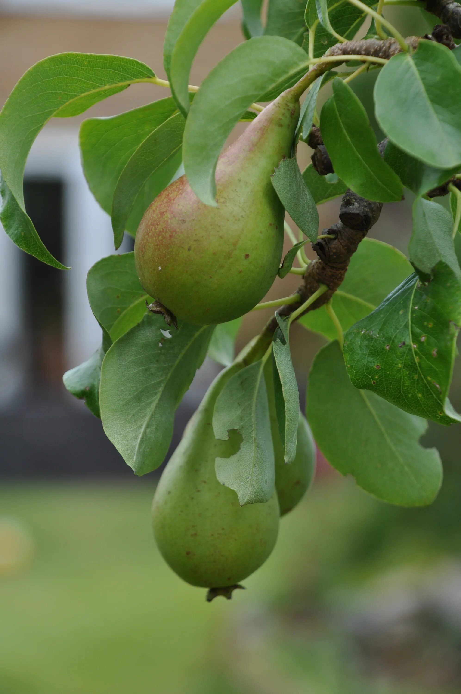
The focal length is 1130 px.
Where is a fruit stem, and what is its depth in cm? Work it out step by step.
Pixel: (277, 302)
Endpoints: (251, 309), (298, 297)
Span in the image = √((298 − 251)² + (309 − 297)²) = 49 px
True span ≈ 2.2 cm
Distance = focal length × true span / span in the image = 1130 × 2.2 / 49 = 50.7 cm
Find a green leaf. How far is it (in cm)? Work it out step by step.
Pixel: (369, 436)
Endpoints: (311, 369), (430, 502)
Span in the image = √((430 − 311)² + (502 − 369)²) = 178 px
True span ≈ 8.6 cm
Distance = focal length × true span / span in the image = 1130 × 8.6 / 178 = 54.6 cm
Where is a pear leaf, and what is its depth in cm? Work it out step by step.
Pixel: (234, 101)
Endpoints: (185, 172), (280, 36)
Span in the image = √((280 − 185)² + (172 − 36)²) = 166 px
True span ≈ 5.9 cm
Distance = focal length × true span / span in the image = 1130 × 5.9 / 166 = 40.2 cm
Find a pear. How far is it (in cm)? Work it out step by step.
Pixel: (224, 233)
Endpoints: (174, 314), (295, 91)
Span in the image = √((295 − 174)² + (314 − 91)²) = 254 px
True span ≈ 9.6 cm
Distance = focal length × true span / span in the image = 1130 × 9.6 / 254 = 42.7 cm
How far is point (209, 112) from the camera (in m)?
0.396
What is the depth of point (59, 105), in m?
0.457
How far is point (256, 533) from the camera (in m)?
0.502
